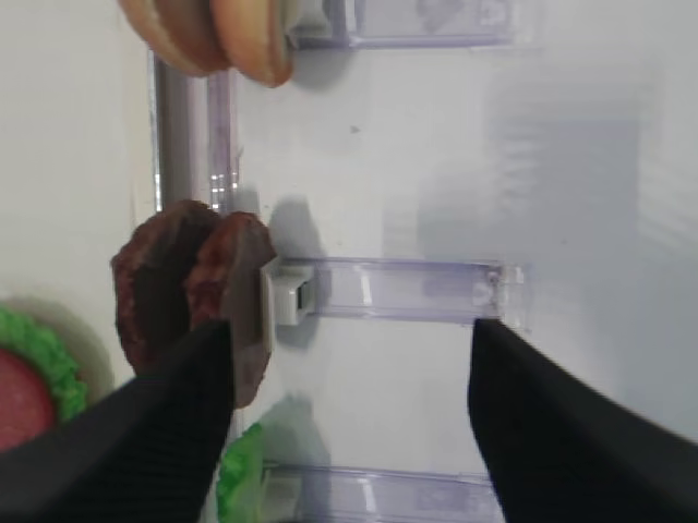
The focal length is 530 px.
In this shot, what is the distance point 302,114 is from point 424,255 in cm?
10.2

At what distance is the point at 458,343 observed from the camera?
29.9 cm

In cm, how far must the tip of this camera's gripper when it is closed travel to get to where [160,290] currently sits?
13.3

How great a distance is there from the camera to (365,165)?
291mm

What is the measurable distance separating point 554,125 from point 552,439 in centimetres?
23.0

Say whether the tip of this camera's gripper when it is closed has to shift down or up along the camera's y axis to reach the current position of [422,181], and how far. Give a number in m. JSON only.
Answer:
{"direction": "up", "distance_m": 0.060}

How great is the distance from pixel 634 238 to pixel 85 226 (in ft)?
1.001

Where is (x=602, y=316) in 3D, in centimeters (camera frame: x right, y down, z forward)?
(13.4, 3.8, 28.7)

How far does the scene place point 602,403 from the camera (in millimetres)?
83

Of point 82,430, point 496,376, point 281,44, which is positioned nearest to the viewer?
point 82,430

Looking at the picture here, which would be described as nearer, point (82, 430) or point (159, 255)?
point (82, 430)

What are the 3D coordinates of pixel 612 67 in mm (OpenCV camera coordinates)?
(131, -89, 270)

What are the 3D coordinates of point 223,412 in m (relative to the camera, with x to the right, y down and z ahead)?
(-0.027, 0.036, 0.113)

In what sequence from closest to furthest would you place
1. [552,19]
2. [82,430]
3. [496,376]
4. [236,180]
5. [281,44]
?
[82,430], [496,376], [281,44], [552,19], [236,180]

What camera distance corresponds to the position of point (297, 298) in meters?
0.267

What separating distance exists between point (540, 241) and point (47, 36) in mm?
294

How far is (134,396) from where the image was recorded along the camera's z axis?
0.085 m

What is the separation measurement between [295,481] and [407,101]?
8.96 inches

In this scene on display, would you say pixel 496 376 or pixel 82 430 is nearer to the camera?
pixel 82 430

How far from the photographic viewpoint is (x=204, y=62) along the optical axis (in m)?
0.229

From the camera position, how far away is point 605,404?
0.083m

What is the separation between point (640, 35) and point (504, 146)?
0.083 meters

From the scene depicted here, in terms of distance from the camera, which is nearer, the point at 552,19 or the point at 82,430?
the point at 82,430

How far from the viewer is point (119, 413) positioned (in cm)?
7.9

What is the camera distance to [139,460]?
72 mm

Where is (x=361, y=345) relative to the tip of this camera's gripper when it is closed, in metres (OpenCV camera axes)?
(0.006, 0.033, 0.183)

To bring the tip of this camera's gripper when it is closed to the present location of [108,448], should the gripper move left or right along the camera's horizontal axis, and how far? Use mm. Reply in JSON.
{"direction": "left", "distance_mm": 31}
